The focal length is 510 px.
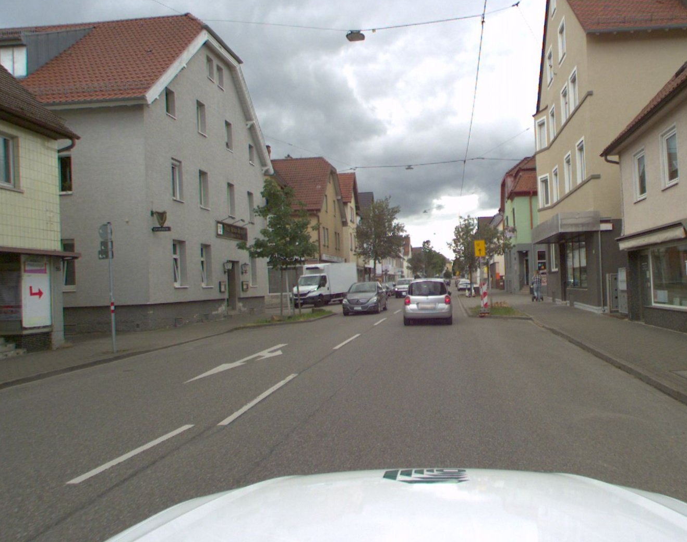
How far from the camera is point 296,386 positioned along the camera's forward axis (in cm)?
728

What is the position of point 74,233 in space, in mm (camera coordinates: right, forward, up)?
(-9157, 19372, 1271)

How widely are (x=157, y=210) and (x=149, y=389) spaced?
12.2 meters

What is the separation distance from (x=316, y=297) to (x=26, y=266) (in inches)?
826

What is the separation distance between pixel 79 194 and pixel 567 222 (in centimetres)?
1727

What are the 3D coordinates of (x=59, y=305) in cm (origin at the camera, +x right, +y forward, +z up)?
(-755, 1515, -94)

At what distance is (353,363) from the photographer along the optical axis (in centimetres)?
915

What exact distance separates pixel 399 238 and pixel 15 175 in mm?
34424

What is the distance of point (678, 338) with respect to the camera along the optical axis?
31.3ft

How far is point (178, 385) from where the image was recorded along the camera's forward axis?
26.8ft

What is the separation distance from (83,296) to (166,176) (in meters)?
5.10

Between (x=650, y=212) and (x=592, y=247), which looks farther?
(x=592, y=247)

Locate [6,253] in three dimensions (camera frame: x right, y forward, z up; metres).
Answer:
(-8.40, 14.39, 0.43)

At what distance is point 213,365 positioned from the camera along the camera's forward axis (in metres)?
10.2

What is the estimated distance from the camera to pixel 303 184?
143ft

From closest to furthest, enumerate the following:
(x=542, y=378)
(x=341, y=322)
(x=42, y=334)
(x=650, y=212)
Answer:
(x=542, y=378)
(x=650, y=212)
(x=42, y=334)
(x=341, y=322)

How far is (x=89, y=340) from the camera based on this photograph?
1615 centimetres

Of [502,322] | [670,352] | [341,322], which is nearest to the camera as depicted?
[670,352]

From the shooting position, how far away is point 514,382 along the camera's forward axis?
6950 millimetres

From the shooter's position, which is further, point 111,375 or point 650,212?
point 650,212

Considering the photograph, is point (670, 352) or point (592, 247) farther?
point (592, 247)

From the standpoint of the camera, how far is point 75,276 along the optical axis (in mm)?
19329

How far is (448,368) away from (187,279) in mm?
15299
